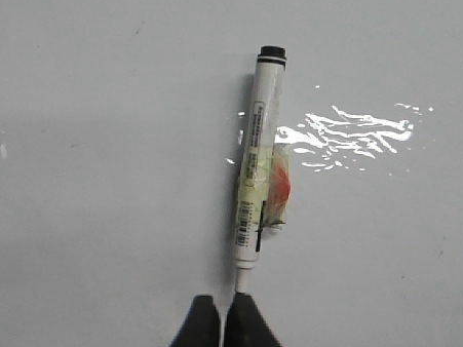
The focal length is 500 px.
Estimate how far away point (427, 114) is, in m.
0.280
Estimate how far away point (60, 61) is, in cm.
26.9
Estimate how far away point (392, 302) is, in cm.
29.5
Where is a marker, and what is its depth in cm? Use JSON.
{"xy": [270, 62], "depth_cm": 24.7}
